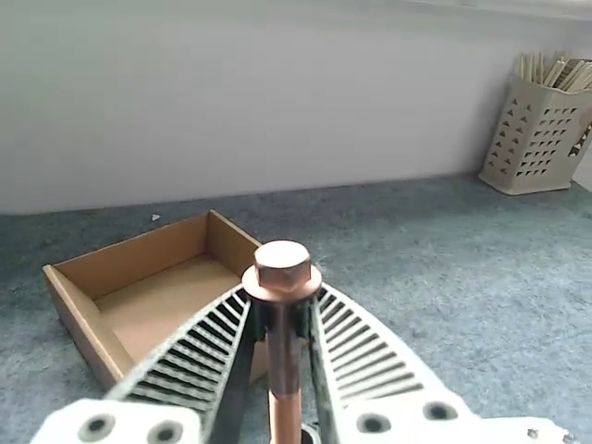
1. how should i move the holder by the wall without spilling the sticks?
keep it upright and lift it gently
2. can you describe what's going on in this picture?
a gripper with white ribbed fingers is holding a shiny copper-coloured bolt-like piece upright. behind it there's an open cardboard box on a mottled blue-grey surface. a beige holder with holes in its sides stands by the pale wall on the right, with thin sticks poking out the top.
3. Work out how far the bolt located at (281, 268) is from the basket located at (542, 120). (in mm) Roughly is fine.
581 mm
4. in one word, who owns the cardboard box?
unknown
